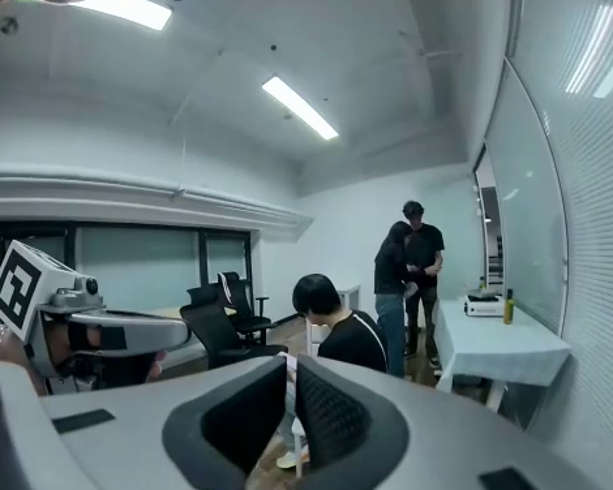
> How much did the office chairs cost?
I can't tell what the chairs cost from the photo.
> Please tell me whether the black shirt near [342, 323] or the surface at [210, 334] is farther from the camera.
the surface at [210, 334]
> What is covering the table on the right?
It's a pale, light-coloured tablecloth.
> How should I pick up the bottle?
Grip it gently but firmly around its body and keep it upright so it doesn't tip or spill.
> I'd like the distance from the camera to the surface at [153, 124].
6.3 ft
